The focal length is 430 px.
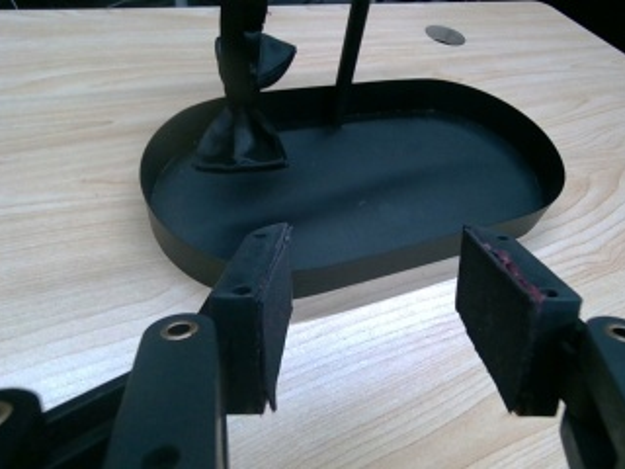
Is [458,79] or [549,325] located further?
[458,79]

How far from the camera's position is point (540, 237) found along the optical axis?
0.965 ft

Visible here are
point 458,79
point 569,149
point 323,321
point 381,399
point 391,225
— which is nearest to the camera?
point 381,399

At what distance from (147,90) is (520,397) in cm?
34.5

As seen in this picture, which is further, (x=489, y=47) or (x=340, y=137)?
(x=489, y=47)

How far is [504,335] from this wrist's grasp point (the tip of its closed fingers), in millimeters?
41

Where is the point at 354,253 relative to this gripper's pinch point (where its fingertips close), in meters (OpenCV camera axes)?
(0.010, 0.004, 0.148)

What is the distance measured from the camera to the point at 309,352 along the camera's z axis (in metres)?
0.22

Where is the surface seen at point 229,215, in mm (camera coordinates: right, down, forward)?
(-51, -11, 266)

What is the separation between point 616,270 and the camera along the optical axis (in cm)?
28.2

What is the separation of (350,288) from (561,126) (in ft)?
0.98

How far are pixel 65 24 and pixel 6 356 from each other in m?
0.32

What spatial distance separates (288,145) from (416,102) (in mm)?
127

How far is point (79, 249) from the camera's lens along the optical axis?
0.787 feet

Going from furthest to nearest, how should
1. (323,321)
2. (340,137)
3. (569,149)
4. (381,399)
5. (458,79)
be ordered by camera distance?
(458,79) > (569,149) > (340,137) > (323,321) > (381,399)

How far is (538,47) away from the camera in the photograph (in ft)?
1.66

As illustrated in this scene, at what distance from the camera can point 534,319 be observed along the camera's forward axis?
7.0 cm

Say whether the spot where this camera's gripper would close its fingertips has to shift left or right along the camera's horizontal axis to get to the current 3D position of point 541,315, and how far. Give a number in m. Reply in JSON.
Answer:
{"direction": "right", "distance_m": 0.023}

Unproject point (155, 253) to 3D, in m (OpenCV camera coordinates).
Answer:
(-0.088, 0.011, 0.245)

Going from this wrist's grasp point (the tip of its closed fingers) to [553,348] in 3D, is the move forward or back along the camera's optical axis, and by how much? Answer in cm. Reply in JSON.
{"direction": "back", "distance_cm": 4.2}

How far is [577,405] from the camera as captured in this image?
0.07 metres

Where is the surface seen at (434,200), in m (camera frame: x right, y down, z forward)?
(0.088, -0.025, 0.300)

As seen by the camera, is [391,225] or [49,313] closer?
[49,313]

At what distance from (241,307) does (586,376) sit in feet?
0.19

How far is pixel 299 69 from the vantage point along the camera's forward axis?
394 millimetres

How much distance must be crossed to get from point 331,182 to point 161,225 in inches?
4.77

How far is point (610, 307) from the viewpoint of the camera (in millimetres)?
261
